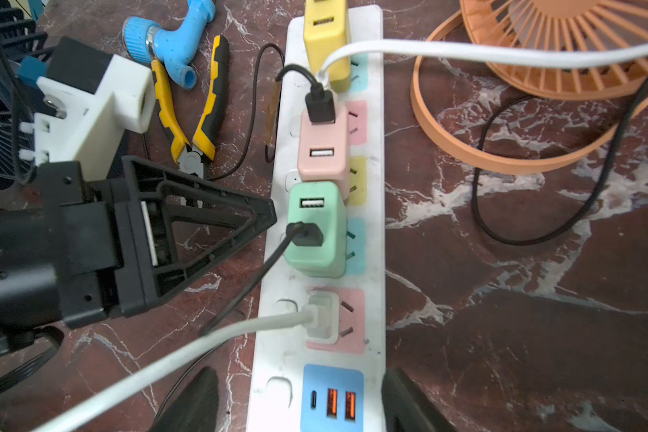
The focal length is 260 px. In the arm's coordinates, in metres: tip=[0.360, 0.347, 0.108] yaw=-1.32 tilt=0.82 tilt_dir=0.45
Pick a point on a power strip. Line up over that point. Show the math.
Power strip: at (317, 423)
Going straight down, the gripper lands at: (322, 361)
Gap right in the picture ≈ -0.005 m
Gap up in the picture ≈ -0.030 m
Picture right, in the arm's axes = (cos(yaw), sin(yaw)) = (cos(-1.32), sin(-1.32)) = (0.248, -0.969)
Picture up, in the arm's axes = (-sin(yaw), cos(yaw)) = (0.969, 0.248)
Move = gap right · picture right + gap up · picture up = -0.005 · (0.248, -0.969) + (-0.030) · (0.969, 0.248) = (-0.030, -0.003) m
Target = tip + move = (0.360, 0.347) + (-0.030, -0.003) = (0.330, 0.344) m
Distance to move = √((-0.030)² + (-0.003)²) = 0.030 m
Lined up to begin with (within 0.02 m)? 0.030 ≥ 0.02, so no
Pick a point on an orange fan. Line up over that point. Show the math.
Orange fan: at (545, 25)
Going straight down, the gripper lands at: (322, 361)
Gap right in the picture ≈ 0.147 m
Gap up in the picture ≈ 0.184 m
Picture right, in the arm's axes = (cos(yaw), sin(yaw)) = (cos(-1.32), sin(-1.32)) = (0.248, -0.969)
Picture up, in the arm's axes = (-sin(yaw), cos(yaw)) = (0.969, 0.248)
Move = gap right · picture right + gap up · picture up = 0.147 · (0.248, -0.969) + 0.184 · (0.969, 0.248) = (0.215, -0.097) m
Target = tip + move = (0.360, 0.347) + (0.215, -0.097) = (0.575, 0.250) m
Distance to move = √(0.215² + (-0.097)²) = 0.236 m
Lined up to begin with (within 0.02 m)? 0.236 ≥ 0.02, so no
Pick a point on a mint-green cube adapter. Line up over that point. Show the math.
Mint-green cube adapter: at (317, 205)
Going straight down, the gripper lands at: (322, 361)
Gap right in the picture ≈ 0.003 m
Gap up in the picture ≈ 0.077 m
Picture right, in the arm's axes = (cos(yaw), sin(yaw)) = (cos(-1.32), sin(-1.32)) = (0.248, -0.969)
Picture up, in the arm's axes = (-sin(yaw), cos(yaw)) = (0.969, 0.248)
Move = gap right · picture right + gap up · picture up = 0.003 · (0.248, -0.969) + 0.077 · (0.969, 0.248) = (0.075, 0.016) m
Target = tip + move = (0.360, 0.347) + (0.075, 0.016) = (0.435, 0.363) m
Distance to move = √(0.075² + 0.016²) = 0.077 m
Lined up to begin with (within 0.02 m)? 0.077 ≥ 0.02, so no
